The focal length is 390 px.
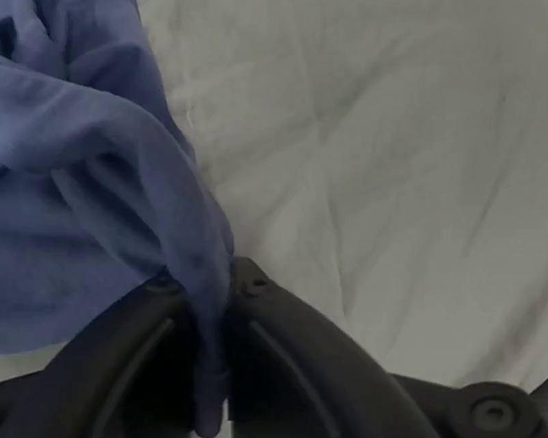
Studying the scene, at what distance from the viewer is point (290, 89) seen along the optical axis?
155 mm

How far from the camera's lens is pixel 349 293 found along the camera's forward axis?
14.2 cm

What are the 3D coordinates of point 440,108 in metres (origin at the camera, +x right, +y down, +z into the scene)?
(0.073, -0.043, 0.155)

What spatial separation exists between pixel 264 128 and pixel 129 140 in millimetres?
63

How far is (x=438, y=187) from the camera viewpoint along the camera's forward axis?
0.149 meters

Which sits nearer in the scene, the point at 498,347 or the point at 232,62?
the point at 498,347

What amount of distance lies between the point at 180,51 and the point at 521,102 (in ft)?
0.532

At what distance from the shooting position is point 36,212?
0.140 m

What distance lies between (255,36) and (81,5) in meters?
0.091

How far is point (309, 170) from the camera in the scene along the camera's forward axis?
0.150 m

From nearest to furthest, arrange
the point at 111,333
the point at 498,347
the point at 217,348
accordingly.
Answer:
the point at 111,333 → the point at 217,348 → the point at 498,347

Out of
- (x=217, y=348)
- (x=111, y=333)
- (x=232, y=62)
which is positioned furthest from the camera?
(x=232, y=62)

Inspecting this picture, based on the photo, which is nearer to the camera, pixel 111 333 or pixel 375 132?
pixel 111 333

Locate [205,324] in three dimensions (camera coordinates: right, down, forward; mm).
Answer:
(-16, 28, 98)

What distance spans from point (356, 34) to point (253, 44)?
0.048 meters

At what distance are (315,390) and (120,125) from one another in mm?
85

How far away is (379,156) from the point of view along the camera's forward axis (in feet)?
0.495

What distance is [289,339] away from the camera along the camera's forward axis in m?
0.079

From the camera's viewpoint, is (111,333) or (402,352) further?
(402,352)

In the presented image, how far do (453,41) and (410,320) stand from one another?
12.5 centimetres

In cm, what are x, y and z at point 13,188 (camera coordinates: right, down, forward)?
(-11.0, -0.7, 14.1)

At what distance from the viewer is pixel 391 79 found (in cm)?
15.7

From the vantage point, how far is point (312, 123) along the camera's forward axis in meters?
0.153
